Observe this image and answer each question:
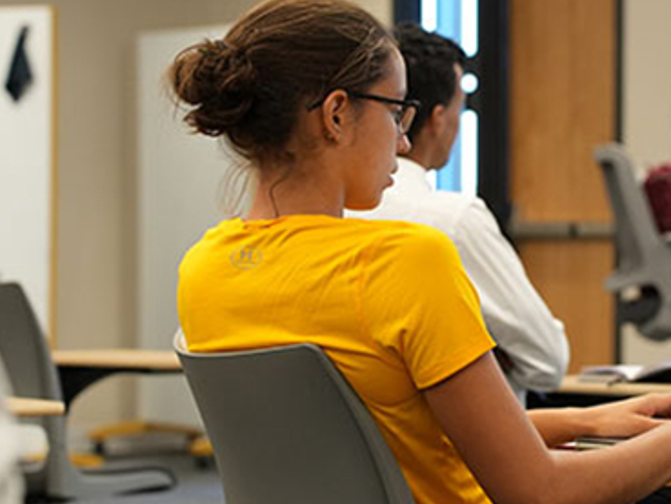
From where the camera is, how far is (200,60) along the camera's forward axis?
7.49 feet

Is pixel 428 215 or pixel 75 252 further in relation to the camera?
pixel 75 252

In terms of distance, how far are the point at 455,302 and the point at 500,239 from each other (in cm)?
94

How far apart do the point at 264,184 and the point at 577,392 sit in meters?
1.08

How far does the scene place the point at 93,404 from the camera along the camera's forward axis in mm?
9163

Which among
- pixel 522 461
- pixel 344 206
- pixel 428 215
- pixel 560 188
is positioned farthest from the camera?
pixel 560 188

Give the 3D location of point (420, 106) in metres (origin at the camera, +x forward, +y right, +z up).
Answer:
(3.18, 0.14, 0.25)

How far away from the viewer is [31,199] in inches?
327

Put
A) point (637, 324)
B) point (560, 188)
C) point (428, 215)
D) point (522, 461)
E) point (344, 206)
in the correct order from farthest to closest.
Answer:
point (560, 188)
point (637, 324)
point (428, 215)
point (344, 206)
point (522, 461)

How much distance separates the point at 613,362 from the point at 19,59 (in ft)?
9.50

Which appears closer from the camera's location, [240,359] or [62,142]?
[240,359]

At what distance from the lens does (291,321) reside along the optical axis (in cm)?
210

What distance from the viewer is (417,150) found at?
3.18 m

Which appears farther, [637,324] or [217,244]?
[637,324]

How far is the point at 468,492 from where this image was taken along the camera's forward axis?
214 centimetres

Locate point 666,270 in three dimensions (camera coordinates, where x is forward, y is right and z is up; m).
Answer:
(6.22, 1.10, -0.06)

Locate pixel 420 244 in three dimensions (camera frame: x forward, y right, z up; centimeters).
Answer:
(202, 9, 1)

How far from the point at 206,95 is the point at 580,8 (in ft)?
18.6

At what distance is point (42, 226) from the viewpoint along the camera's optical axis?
832 centimetres

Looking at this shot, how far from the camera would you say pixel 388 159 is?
7.58 ft

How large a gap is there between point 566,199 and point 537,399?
4601 millimetres

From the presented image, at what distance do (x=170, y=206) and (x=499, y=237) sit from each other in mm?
5949

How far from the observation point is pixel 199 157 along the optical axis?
337 inches
